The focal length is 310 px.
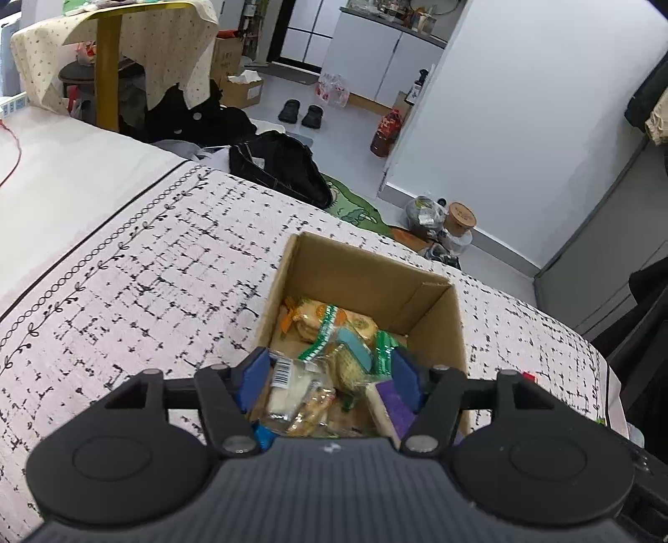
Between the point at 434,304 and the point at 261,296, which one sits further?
the point at 261,296

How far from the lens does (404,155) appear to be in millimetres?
1218

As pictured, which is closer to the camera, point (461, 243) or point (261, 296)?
point (261, 296)

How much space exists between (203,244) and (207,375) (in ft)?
0.931

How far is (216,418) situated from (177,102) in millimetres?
1318

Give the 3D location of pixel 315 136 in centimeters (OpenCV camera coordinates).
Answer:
(-8.4, -78.5, 159.1)

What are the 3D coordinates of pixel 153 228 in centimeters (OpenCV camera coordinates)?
(-21.9, -6.2, 33.5)

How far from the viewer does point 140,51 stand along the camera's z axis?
0.718m

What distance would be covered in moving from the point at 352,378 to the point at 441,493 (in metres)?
0.208

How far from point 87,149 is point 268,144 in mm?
650

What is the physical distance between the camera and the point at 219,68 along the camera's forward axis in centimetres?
138.4

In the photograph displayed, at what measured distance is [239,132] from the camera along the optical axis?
3.978ft

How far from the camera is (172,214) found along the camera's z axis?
1.177ft

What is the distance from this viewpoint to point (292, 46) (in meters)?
2.346

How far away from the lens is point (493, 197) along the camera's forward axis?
1196 mm

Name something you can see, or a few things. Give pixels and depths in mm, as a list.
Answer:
- open cardboard box (359, 272): 272 mm
- black bag (280, 167): 969 mm

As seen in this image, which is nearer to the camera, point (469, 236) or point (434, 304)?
point (434, 304)

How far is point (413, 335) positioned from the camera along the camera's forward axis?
1.041 ft
